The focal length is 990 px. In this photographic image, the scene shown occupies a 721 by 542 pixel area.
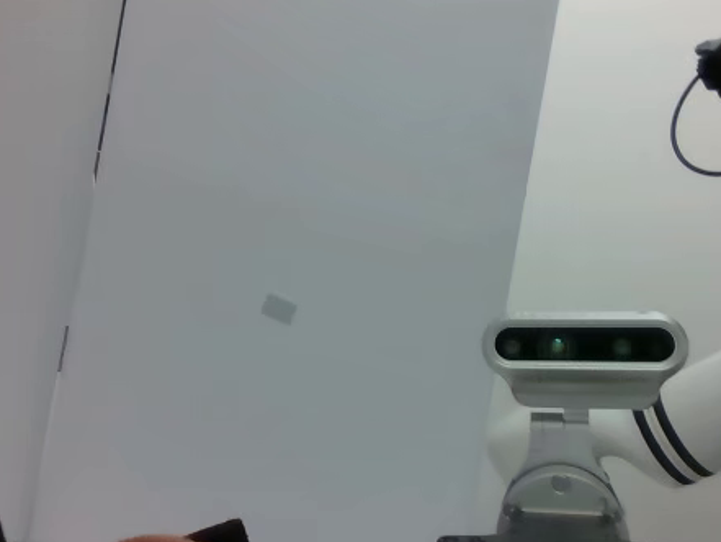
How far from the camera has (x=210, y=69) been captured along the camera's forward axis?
38.62 inches

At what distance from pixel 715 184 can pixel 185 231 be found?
2.162 feet

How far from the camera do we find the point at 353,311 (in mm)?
975

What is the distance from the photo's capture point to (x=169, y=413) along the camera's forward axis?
98.6 cm

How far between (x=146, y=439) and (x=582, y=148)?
0.640 m

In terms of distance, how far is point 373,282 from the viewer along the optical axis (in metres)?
0.974

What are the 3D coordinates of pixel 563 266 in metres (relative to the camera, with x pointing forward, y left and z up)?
(1.257, -0.251, 0.006)

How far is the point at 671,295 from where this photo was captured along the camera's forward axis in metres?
1.249

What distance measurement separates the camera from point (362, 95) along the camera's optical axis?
38.33 inches

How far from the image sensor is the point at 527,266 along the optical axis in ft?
4.132

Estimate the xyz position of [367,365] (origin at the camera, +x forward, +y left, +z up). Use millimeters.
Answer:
(975, -6, -93)

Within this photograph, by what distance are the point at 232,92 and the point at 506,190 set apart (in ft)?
0.930

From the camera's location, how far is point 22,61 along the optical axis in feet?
2.706

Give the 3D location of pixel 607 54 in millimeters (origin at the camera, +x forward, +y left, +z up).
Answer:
(1244, -300, 264)

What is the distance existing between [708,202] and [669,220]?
50 millimetres

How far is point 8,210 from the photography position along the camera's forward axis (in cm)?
84.2

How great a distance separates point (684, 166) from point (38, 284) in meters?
0.777

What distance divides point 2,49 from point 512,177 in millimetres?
474
